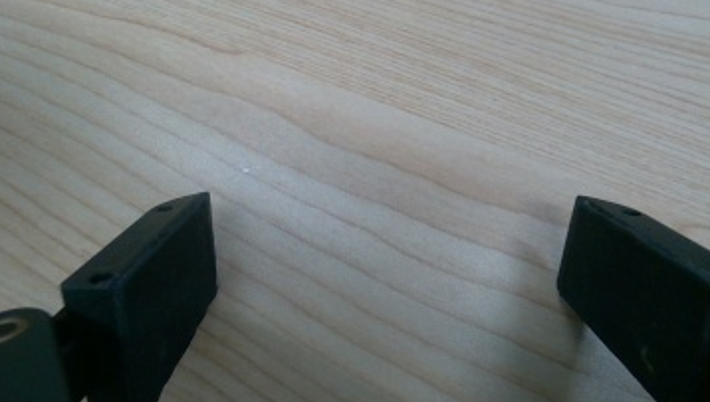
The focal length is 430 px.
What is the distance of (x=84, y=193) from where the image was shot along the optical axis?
0.11 m

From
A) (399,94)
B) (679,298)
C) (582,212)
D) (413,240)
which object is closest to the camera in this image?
(679,298)

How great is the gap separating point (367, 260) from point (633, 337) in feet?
0.18

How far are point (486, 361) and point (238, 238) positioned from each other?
0.209 ft

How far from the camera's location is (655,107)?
12.6 cm

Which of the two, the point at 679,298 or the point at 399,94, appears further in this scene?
the point at 399,94

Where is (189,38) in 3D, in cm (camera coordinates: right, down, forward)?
(-5.3, -5.2, 13.6)

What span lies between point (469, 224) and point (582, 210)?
0.03m

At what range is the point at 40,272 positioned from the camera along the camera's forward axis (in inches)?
3.97

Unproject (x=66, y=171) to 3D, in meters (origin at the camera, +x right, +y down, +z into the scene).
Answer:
(-0.078, -0.008, 0.113)

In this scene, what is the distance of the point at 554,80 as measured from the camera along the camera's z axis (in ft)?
0.43

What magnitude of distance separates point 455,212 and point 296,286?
0.142 ft

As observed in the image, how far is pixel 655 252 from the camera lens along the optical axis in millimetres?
68

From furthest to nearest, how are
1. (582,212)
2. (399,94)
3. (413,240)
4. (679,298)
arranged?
(399,94) > (413,240) > (582,212) > (679,298)

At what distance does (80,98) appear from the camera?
0.409 ft

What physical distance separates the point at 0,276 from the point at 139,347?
66mm

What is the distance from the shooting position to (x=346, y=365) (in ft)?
0.30

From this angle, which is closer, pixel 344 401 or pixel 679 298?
pixel 679 298

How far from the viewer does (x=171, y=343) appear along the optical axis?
72 mm

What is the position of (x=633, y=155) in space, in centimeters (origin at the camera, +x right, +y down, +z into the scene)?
(7.6, -1.2, 11.8)

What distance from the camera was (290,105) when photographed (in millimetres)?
124

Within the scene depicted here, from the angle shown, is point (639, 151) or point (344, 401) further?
point (639, 151)

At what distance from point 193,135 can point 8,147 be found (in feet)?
0.17
